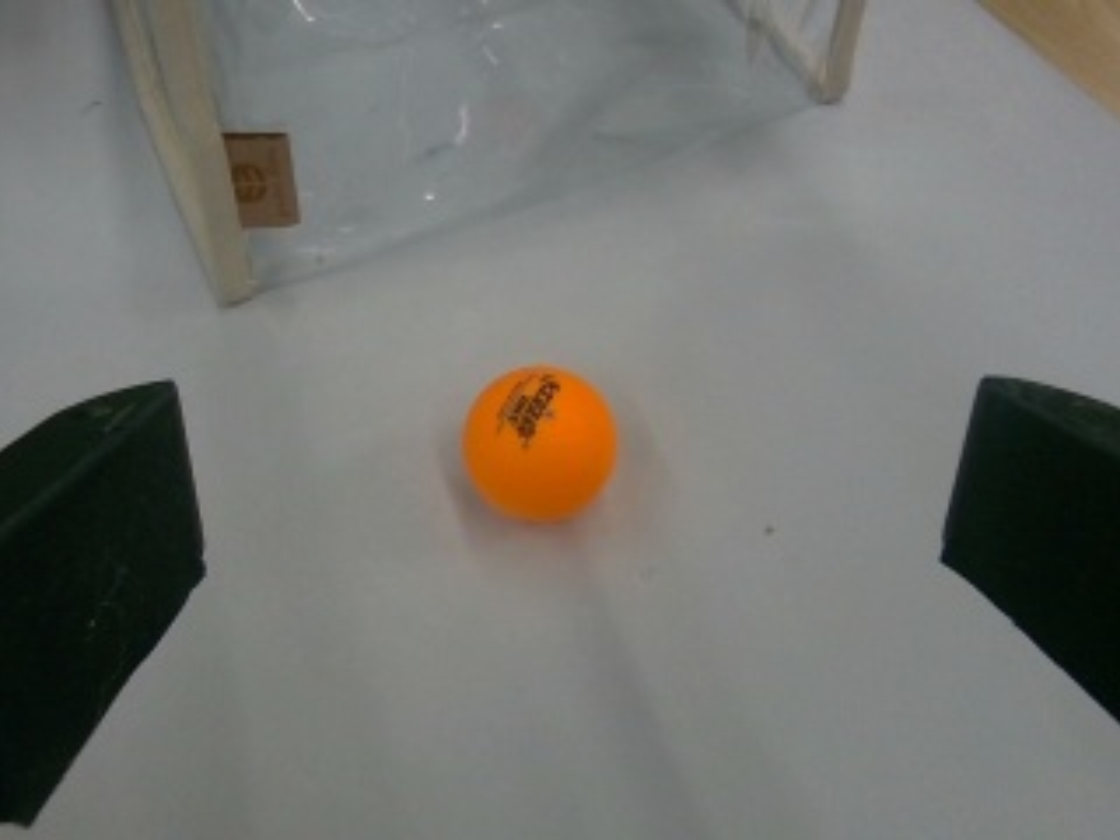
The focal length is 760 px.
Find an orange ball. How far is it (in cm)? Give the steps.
Location: (540, 428)
Edges: (463, 444), (614, 444)
Size in pixels = 614 − 463 = 151 px
Real size ≈ 3.7 cm
Distance from the camera = focal length × real size / size in pixels = 760 × 3.7 / 151 = 18.6 cm
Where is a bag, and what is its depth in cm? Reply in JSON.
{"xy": [365, 120], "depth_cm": 29.2}
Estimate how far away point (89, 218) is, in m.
0.27
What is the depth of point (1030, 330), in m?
0.24
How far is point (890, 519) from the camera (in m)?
0.21
